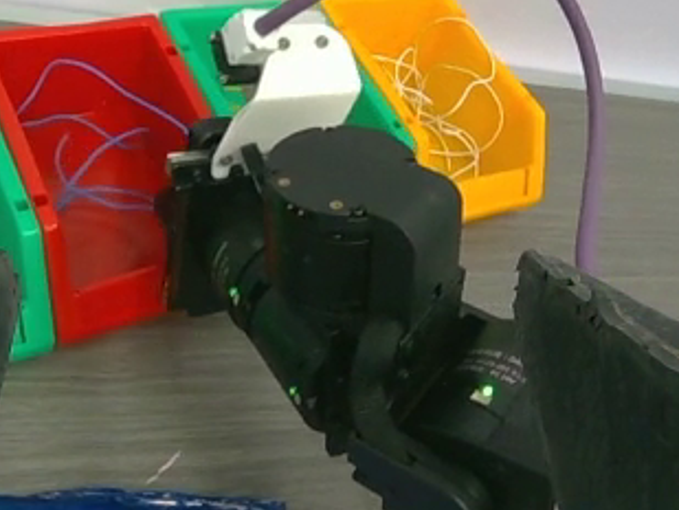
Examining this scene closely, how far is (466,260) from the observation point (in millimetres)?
615

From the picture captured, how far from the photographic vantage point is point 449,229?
1.012 feet

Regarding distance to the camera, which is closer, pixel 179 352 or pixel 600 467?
pixel 600 467

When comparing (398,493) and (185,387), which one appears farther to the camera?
(185,387)

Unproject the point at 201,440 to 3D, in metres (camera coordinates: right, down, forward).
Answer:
(-0.075, 0.099, 0.472)

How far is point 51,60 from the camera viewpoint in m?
0.502

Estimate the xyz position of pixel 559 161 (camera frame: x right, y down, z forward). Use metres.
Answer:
(0.179, -0.077, 0.712)

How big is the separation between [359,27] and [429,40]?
0.213 ft

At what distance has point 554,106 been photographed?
2.472 ft

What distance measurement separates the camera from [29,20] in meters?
0.607

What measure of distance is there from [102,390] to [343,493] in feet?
0.469

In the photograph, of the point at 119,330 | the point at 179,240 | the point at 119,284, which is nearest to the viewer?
the point at 179,240

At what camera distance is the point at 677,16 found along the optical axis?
779 mm

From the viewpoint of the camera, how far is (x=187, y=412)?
0.478m

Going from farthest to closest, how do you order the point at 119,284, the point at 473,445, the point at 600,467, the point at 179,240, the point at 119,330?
the point at 119,330 > the point at 119,284 > the point at 179,240 > the point at 473,445 > the point at 600,467

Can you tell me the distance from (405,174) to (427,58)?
1.254 feet

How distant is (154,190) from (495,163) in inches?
9.74

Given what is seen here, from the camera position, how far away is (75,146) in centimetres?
53.9

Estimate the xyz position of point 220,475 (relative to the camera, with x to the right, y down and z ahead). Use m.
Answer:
(-0.063, 0.116, 0.465)

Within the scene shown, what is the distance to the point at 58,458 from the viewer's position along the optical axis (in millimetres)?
438

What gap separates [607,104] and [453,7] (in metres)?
0.210

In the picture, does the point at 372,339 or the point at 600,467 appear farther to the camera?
the point at 372,339

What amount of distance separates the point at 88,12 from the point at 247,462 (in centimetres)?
36.7
